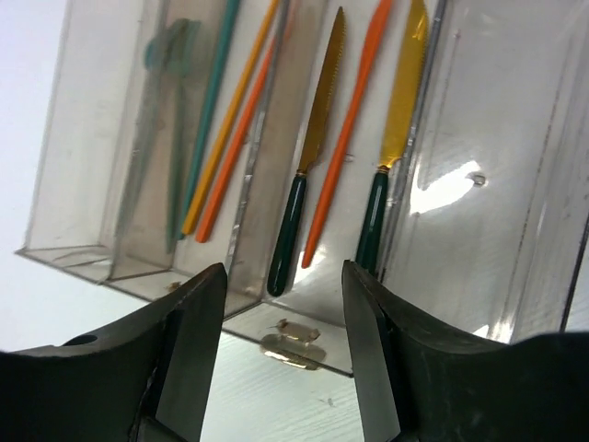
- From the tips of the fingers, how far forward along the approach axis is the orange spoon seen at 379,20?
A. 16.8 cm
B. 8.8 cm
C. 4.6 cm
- A. 16.8 cm
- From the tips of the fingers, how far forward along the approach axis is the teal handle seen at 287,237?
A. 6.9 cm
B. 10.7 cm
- A. 6.9 cm
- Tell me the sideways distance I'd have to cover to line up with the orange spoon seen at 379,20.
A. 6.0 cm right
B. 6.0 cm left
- A. 6.0 cm right
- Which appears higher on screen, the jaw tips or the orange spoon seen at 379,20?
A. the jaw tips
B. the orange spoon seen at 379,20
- B. the orange spoon seen at 379,20
